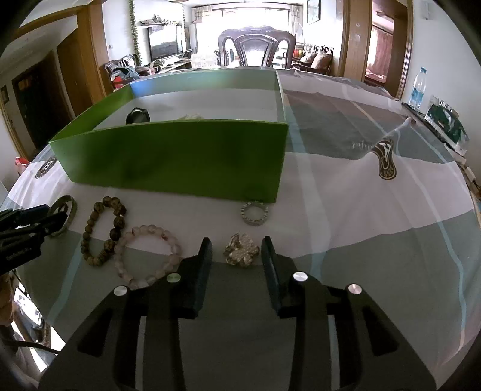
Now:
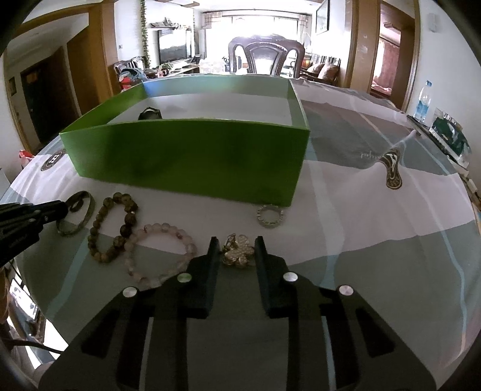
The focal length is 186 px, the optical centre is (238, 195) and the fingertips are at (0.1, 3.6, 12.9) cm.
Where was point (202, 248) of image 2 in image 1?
[187, 248]
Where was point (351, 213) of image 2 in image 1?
[341, 207]
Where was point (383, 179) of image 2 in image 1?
[375, 170]
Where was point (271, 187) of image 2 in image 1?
[255, 183]
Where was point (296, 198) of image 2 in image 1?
[282, 194]
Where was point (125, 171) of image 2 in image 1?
[115, 175]
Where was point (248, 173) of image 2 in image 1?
[230, 170]
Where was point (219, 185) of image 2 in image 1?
[204, 183]
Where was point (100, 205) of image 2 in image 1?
[92, 210]
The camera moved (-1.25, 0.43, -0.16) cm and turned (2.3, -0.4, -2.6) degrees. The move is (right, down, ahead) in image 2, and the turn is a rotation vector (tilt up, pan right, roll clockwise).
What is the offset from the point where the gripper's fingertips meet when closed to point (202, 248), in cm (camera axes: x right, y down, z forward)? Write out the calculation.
Match in image 1: (187, 248)
Lens distortion: small
Corrected for the turn = (187, 248) rotated by (-2.3, 0.4, 2.6) degrees = (185, 254)
Shift in x = 185 - 202 = -17 px
Pixels from centre = 185 - 238 = -53 px
Depth = (focal length * move right - pixels from centre * move ahead) / shift = (186 * (-1.25) - (-53) * (-0.16)) / (-17) = (-232.5 - 8.48) / (-17) = -240.98 / (-17) = 14.2 cm
Right of the camera: about -2.8 cm
Down from the camera: about 4.2 cm
Offset = (right, down, depth) - fingertips = (-2.8, 4.2, 14.2) - (0.1, 3.6, 12.9) = (-2.9, 0.6, 1.3) cm
Is that point where the fingertips would close? maybe
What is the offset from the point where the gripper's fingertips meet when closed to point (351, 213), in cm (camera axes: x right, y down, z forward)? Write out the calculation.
Match in image 1: (341, 207)
Lens distortion: too large to triangulate
Estimated depth: about 15.2 cm
Right of the camera: about 10.8 cm
Down from the camera: about 1.7 cm
Offset = (right, down, depth) - fingertips = (10.8, 1.7, 15.2) - (0.1, 3.6, 12.9) = (10.7, -1.9, 2.3) cm
Is that point where the fingertips would close? no
